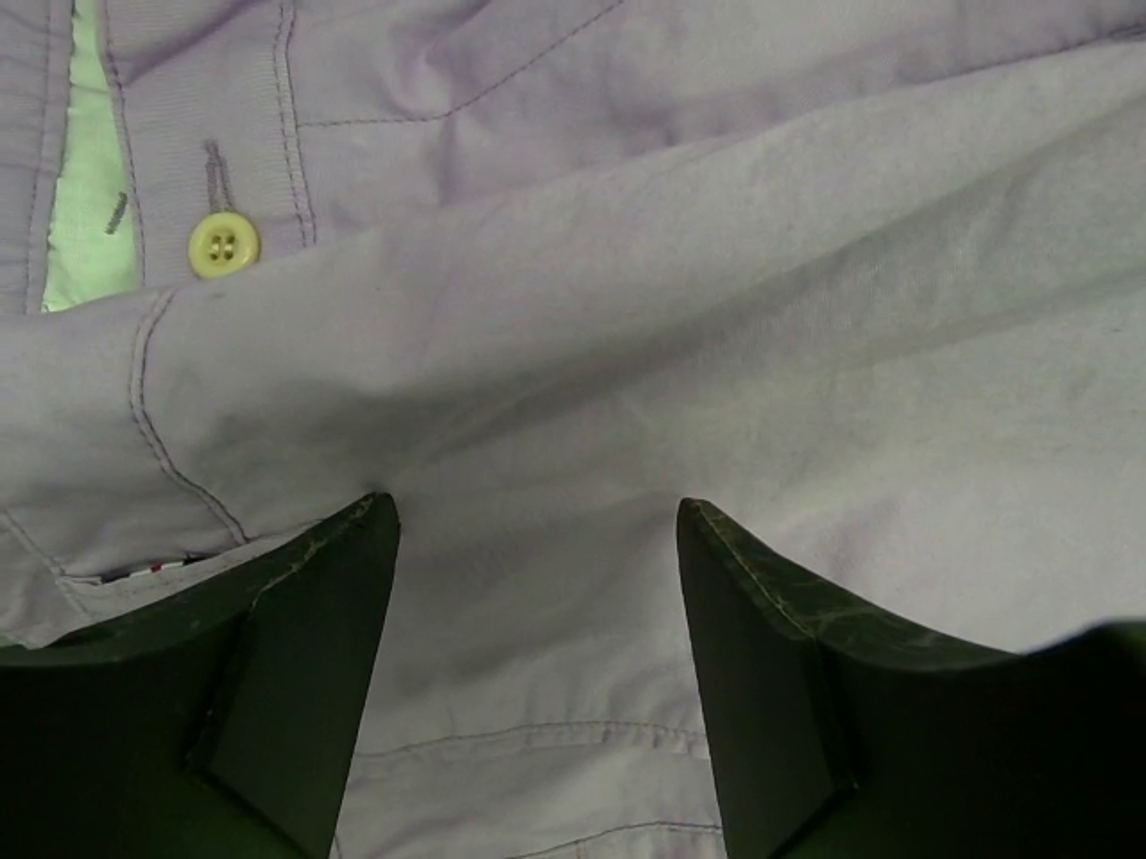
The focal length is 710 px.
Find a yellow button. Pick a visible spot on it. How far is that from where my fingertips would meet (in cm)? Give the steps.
Where the fingertips would meet: pixel (534, 515), depth ≈ 14.9 cm
Yellow button: pixel (222, 244), depth ≈ 14.6 cm
Ahead = object depth - fingertip depth = 14.6 - 14.9 = -0.3 cm
Right of the fingertips ≈ -6.5 cm
Down from the fingertips ≈ -5.7 cm
Total distance = sqrt(ahead^2 + right^2 + down^2) = sqrt((-0.3)^2 + (-6.5)^2 + (-5.7)^2) = 8.7 cm
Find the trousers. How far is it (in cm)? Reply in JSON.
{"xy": [715, 271], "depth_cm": 13.2}
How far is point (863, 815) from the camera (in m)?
0.064
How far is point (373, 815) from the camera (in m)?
0.185
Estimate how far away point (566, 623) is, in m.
0.172
